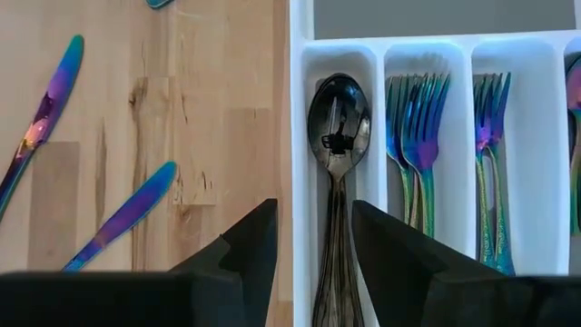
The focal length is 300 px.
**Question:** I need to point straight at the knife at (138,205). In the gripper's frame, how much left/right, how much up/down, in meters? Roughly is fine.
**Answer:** The gripper should go 0.14 meters left and 0.07 meters down.

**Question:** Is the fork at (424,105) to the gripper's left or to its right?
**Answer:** The fork at (424,105)? right.

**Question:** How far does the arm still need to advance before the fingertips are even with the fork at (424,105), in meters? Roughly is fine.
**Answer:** The fork at (424,105) is 0.13 meters ahead.

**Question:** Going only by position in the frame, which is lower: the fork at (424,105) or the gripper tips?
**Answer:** The gripper tips are lower in the frame.

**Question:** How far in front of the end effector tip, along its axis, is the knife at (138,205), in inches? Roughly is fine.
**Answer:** 5 inches more.

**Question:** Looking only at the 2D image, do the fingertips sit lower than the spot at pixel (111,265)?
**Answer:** No.

